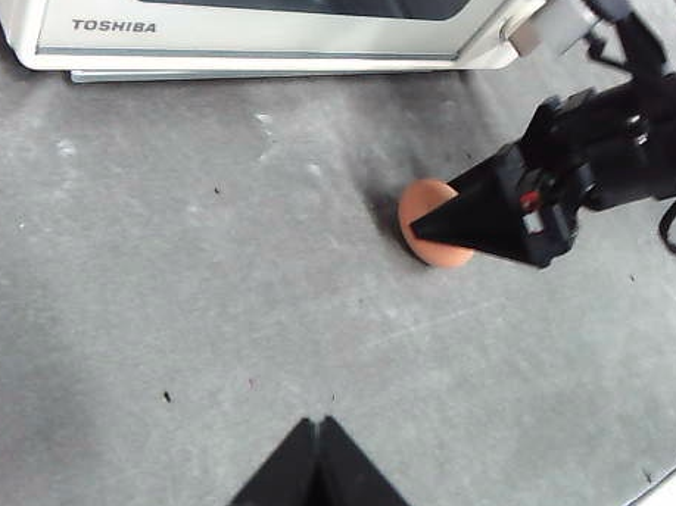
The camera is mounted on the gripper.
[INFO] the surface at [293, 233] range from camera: 38.6 centimeters
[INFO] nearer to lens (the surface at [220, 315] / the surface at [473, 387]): The surface at [220, 315]
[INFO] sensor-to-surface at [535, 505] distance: 38.1 centimeters
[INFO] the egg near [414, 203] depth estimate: 41.6 centimeters
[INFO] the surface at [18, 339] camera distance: 28.1 centimeters
